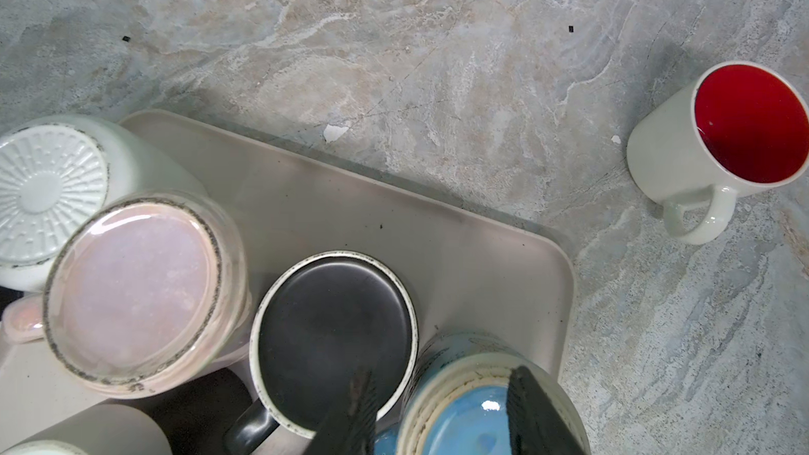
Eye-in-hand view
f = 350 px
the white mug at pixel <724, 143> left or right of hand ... right
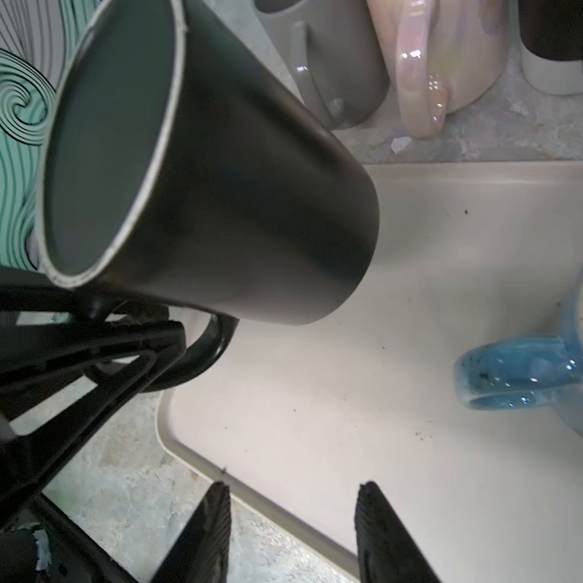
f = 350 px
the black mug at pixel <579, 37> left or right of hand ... right
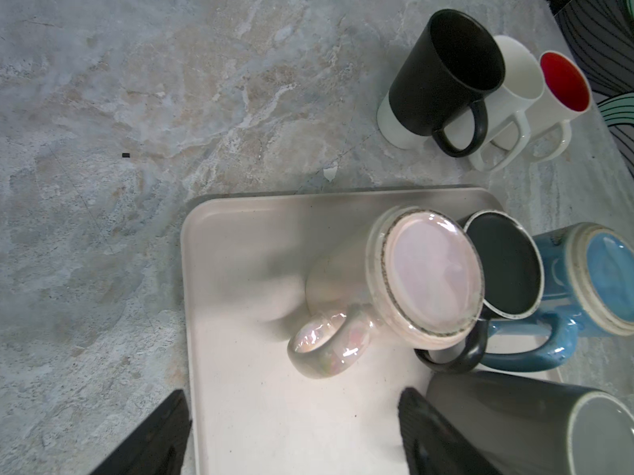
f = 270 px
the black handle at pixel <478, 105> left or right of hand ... right
